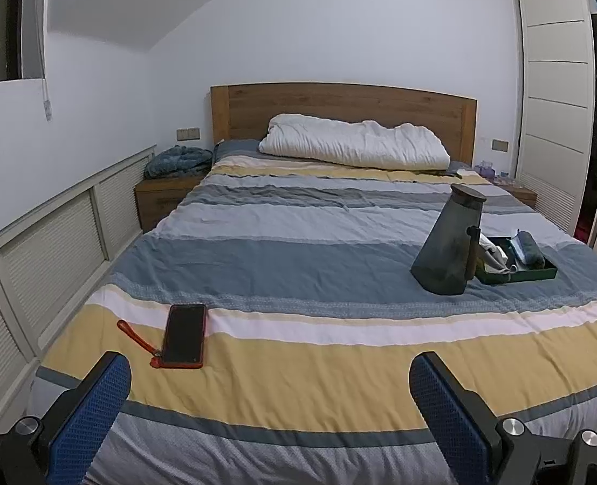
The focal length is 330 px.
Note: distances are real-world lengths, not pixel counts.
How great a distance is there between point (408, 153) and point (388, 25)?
854mm

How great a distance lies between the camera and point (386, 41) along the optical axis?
5.714 feet

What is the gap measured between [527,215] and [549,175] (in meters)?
0.912

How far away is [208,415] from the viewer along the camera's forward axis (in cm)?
40.4

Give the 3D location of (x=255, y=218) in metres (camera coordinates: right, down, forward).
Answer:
(-0.131, -0.074, 1.034)

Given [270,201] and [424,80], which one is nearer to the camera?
[270,201]

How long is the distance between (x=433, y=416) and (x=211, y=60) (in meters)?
2.120

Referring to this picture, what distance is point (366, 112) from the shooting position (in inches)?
76.76

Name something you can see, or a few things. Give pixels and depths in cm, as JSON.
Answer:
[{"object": "blue blanket", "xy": [179, 161], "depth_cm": 187.3}, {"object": "red case", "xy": [185, 334], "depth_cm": 53.5}, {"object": "white folded duvet", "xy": [353, 147], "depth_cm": 167.8}, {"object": "dark carafe", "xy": [451, 242], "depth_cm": 66.3}]

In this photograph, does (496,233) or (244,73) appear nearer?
(496,233)

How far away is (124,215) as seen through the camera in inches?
65.93

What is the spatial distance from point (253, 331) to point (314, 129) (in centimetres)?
139.6

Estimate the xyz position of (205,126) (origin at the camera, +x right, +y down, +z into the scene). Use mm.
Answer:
(-578, -745, 2004)

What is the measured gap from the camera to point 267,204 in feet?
3.808

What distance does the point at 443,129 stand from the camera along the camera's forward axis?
6.528ft

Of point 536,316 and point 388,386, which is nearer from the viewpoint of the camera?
point 388,386

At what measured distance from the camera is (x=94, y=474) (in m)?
0.338

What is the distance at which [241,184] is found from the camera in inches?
54.75
